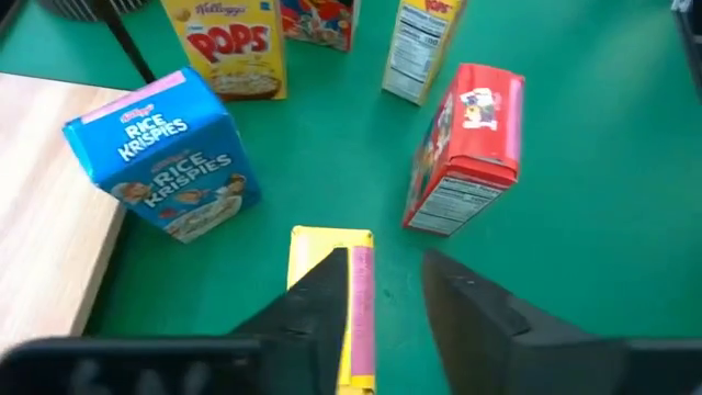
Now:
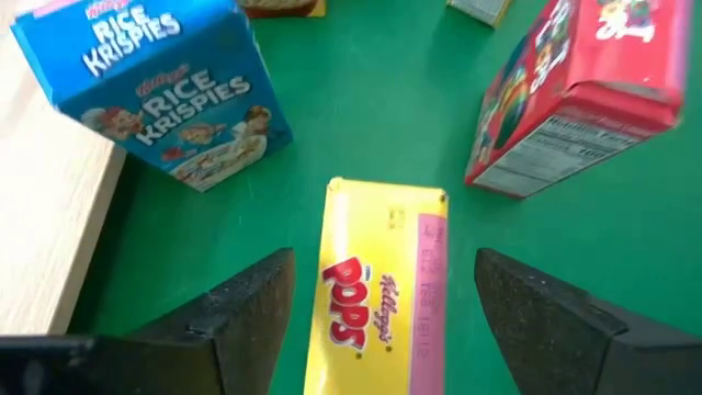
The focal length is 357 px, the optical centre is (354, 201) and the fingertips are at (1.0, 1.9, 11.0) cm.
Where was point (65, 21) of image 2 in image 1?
[105, 125]
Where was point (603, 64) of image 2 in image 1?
[468, 144]
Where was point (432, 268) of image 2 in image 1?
[364, 280]
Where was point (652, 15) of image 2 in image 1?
[495, 114]
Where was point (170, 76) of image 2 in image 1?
[175, 157]
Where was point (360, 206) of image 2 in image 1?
[315, 244]
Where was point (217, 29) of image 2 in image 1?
[213, 126]
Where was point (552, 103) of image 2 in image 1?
[443, 169]
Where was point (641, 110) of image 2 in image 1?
[495, 172]
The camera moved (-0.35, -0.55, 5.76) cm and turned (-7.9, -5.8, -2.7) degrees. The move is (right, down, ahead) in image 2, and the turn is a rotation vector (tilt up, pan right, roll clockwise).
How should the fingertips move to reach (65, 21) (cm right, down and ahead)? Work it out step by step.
Same point in image 1: (105, 125)
Lens distortion: small
Without the rotation = (105, 125) rotated by (7.9, 5.8, 2.7) degrees = (151, 67)
Shift in x = 151 - 65 = 86 px
Pixels from centre = 151 - 354 = -203 px
Depth = (focal length * move right - pixels from centre * move ahead) / shift = (357 * (-0.35) - (-203) * 5.76) / 86 = (-124.95 - (-1169.28)) / 86 = 1044.33 / 86 = 12.1 cm
Right of the camera = (x - centre x) * depth / focal length = (65 - 354) * 12.1 / 357 = -9.8 cm
Down from the camera = (y - centre y) * depth / focal length = (21 - 201) * 12.1 / 357 = -6.1 cm
Offset = (right, down, depth) - fingertips = (-9.8, -6.1, 12.1) - (1.0, 1.9, 11.0) = (-10.8, -8.0, 1.1) cm
Would closing now pinch that exact spot? no
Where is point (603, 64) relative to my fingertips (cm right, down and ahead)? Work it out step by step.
Same point in image 1: (468, 144)
Lens distortion: small
Without the rotation = (468, 144) rotated by (7.9, 5.8, 2.7) degrees = (518, 95)
Shift in x = 518 - 603 = -85 px
Pixels from centre = 518 - 354 = 164 px
Depth = (focal length * move right - pixels from centre * move ahead) / shift = (357 * (-0.35) - 164 * 5.76) / (-85) = (-124.95 - 944.64) / (-85) = -1069.59 / (-85) = 12.6 cm
Right of the camera: about 9.0 cm
Down from the camera: about -4.9 cm
Offset = (right, down, depth) - fingertips = (9.0, -4.9, 12.6) - (1.0, 1.9, 11.0) = (8.0, -6.8, 1.6) cm
Would closing now pinch that exact spot? no
